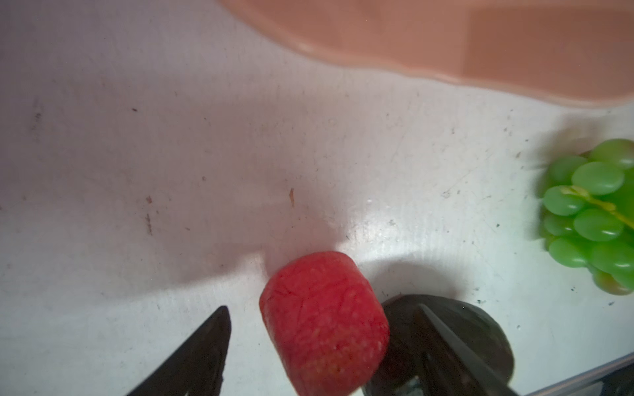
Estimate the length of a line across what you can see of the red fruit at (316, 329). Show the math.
True size ≈ 4.5 cm
Endpoints: (276, 348), (378, 301)
Size in pixels = √((378 - 276)² + (348 - 301)²) = 112 px
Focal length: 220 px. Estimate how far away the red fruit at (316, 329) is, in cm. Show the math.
Distance from the camera = focal length × true size / size in pixels = 220 × 4.5 / 112 = 8.8 cm
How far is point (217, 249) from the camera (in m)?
0.117
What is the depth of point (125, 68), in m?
0.091
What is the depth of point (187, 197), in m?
0.108
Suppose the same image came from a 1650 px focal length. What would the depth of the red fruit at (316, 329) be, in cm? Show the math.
Distance from the camera = focal length × true size / size in pixels = 1650 × 4.5 / 112 = 66.3 cm
